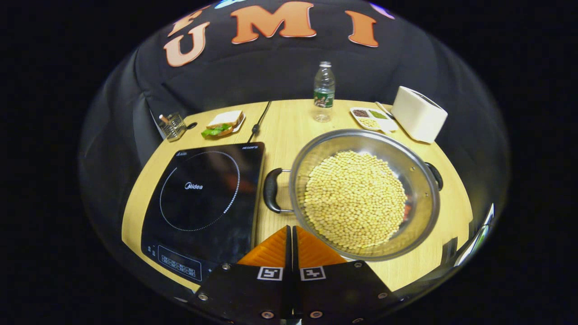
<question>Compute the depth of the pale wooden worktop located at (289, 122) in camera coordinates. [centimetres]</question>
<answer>Close to 44.1 cm.</answer>
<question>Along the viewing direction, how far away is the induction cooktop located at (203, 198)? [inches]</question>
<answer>8.2 in from the camera.</answer>
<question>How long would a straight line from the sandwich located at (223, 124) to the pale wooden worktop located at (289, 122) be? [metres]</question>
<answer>Close to 0.203 m.</answer>
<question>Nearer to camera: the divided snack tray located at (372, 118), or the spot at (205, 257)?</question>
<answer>The spot at (205, 257), by the look of it.</answer>
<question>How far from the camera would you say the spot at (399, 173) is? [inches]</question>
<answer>I'd estimate 9.7 in.</answer>
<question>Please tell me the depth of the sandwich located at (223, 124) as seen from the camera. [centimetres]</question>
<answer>About 38.2 cm.</answer>
